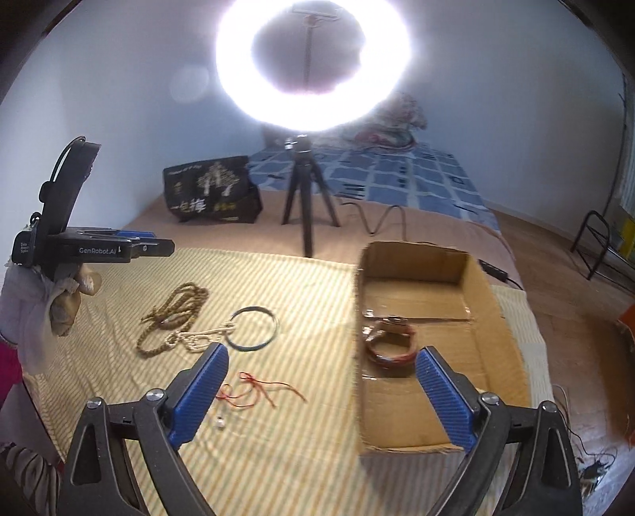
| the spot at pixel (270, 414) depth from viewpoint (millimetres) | 219 |
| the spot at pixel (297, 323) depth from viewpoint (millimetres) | 308 |
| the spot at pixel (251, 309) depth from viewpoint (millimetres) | 326 |
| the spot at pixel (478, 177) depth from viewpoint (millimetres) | 1300 |
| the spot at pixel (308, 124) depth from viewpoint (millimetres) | 318 |
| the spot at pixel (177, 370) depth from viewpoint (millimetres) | 249 |
